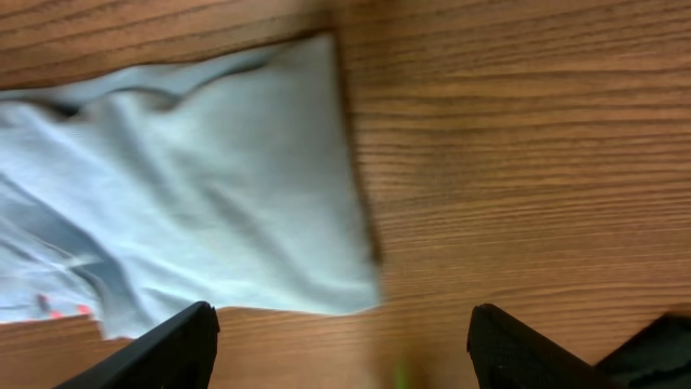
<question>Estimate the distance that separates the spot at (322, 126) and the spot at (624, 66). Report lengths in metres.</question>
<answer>0.148 m</answer>
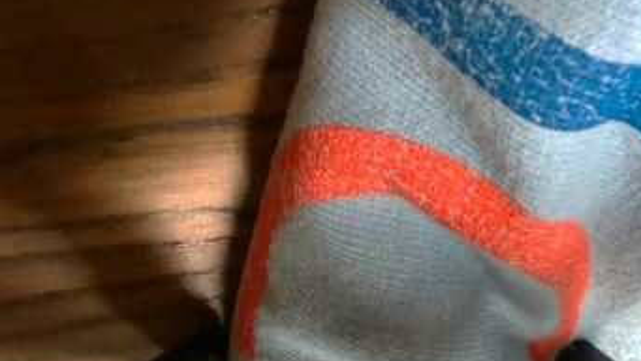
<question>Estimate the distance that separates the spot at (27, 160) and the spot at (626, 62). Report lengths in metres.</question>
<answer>0.069 m</answer>
